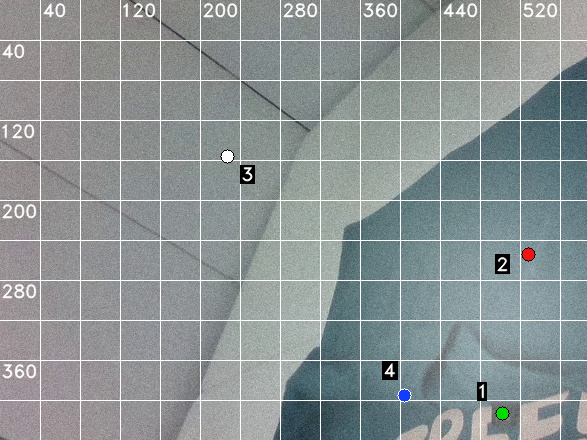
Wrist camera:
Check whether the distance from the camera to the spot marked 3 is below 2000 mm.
Yes
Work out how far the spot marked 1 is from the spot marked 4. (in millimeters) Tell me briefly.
Roughly 115 mm.
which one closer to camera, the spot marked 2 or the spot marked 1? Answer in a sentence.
It looks like the spot marked 1 is nearer.
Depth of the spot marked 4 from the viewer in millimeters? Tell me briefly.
Roughly 493 mm.
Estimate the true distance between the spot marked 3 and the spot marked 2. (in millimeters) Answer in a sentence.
I'd say 816 mm.
